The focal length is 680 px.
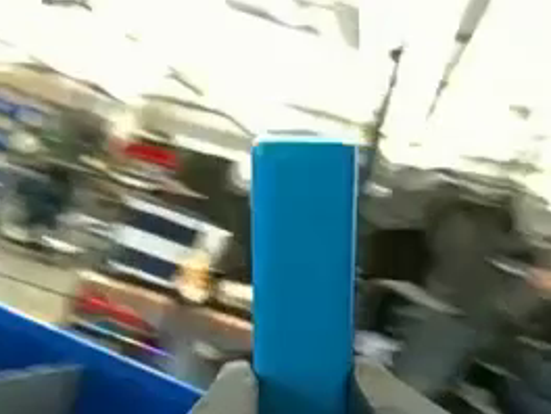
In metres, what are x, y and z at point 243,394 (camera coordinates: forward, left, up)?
(0.089, 0.004, -0.025)

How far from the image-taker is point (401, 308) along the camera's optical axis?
266mm

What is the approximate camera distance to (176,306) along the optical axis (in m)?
2.113

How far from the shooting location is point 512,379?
25.1 centimetres

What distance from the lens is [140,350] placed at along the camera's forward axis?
7.696 feet

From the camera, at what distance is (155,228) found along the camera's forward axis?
7.427ft

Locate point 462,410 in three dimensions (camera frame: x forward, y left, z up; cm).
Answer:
(25.2, -7.1, -7.7)

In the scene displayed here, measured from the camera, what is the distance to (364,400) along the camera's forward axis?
0.289 feet

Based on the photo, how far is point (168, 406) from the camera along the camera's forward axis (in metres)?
0.543

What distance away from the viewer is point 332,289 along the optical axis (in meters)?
0.095

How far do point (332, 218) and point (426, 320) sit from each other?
17.4 centimetres

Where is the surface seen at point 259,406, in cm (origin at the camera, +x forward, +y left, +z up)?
(9.2, 0.2, -2.8)

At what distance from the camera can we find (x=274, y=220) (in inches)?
3.69
